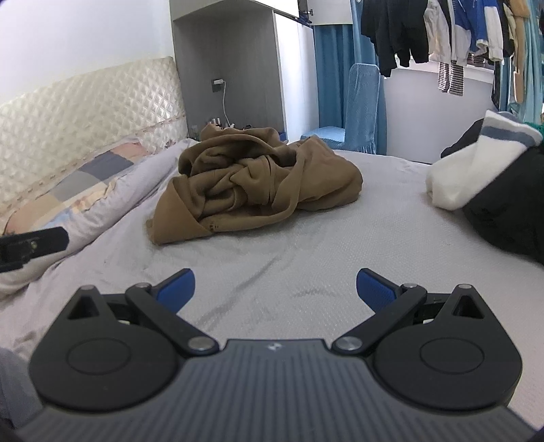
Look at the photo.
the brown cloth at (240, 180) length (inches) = 15.8
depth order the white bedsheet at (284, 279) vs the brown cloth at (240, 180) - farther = brown cloth
